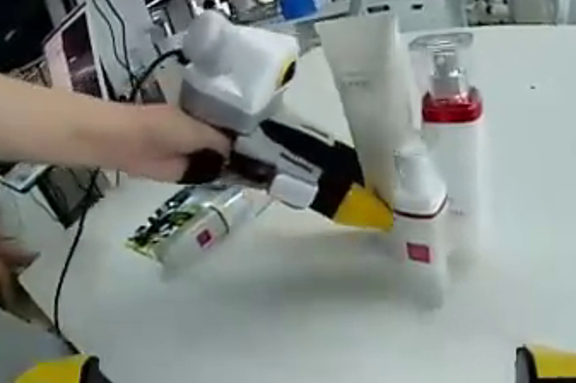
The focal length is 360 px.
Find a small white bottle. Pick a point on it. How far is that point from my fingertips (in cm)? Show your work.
Where the fingertips would meet: at (336, 345), depth ≈ 12.8 cm
Small white bottle: at (419, 236), depth ≈ 20.8 cm
Ahead = object depth - fingertip depth = 20.8 - 12.8 = 8.0 cm
Right of the fingertips ≈ 5.6 cm
Down from the fingertips ≈ -3.2 cm
Distance = √(ahead² + right² + down²) = √(8.0² + 5.6² + (-3.2)²) = 10.3 cm
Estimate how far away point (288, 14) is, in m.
2.81
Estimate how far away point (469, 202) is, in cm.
22.9
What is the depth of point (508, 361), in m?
0.18
